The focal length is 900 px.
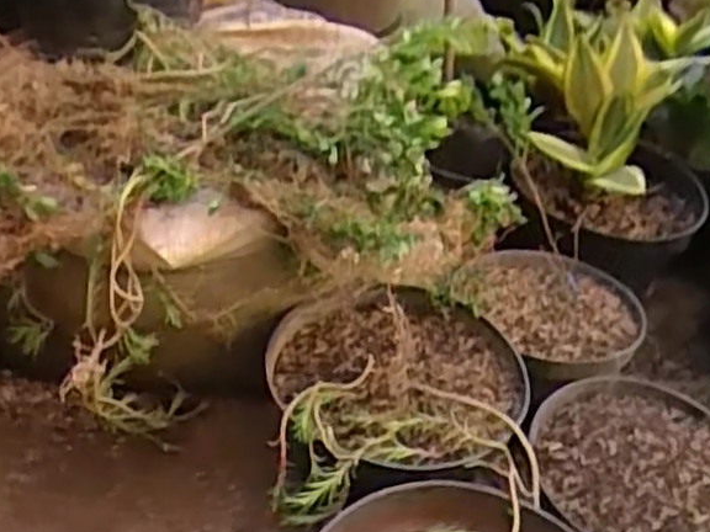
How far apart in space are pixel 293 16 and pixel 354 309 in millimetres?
271

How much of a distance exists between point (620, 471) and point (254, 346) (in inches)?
10.79

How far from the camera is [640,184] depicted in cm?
78.6

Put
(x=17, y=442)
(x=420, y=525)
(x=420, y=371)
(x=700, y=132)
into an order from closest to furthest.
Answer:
(x=420, y=525), (x=420, y=371), (x=17, y=442), (x=700, y=132)

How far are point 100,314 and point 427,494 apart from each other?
24.8 cm

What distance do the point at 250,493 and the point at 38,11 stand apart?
420mm

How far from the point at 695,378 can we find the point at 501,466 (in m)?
0.34

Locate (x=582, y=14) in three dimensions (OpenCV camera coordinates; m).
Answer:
(0.283, -0.315, 1.133)

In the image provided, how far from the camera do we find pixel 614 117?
80.1 centimetres

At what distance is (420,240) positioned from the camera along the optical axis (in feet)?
1.98

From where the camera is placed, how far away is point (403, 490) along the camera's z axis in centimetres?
55.4

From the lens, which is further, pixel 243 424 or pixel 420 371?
pixel 243 424

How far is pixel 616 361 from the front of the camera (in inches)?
26.40

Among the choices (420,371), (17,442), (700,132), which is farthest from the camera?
(700,132)

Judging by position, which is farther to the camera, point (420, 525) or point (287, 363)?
point (287, 363)

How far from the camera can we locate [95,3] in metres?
0.70

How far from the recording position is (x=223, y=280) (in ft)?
1.97

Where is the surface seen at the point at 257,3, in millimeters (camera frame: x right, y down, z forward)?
(-85, -228, 773)

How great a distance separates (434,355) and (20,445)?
333 millimetres

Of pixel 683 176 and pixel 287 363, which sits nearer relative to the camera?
pixel 287 363

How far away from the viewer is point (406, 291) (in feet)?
2.21

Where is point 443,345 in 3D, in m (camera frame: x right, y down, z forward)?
(0.063, 0.058, 0.658)

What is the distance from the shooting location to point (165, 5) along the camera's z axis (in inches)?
27.38
